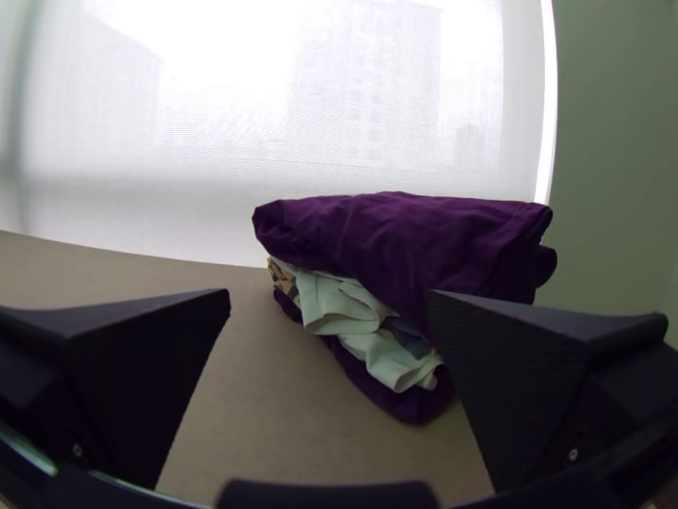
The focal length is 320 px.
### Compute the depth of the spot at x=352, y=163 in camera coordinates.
Approximately 61.8 cm.

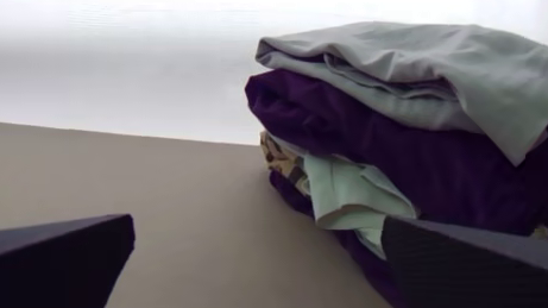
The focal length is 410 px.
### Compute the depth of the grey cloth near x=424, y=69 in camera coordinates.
Approximately 25.3 cm.

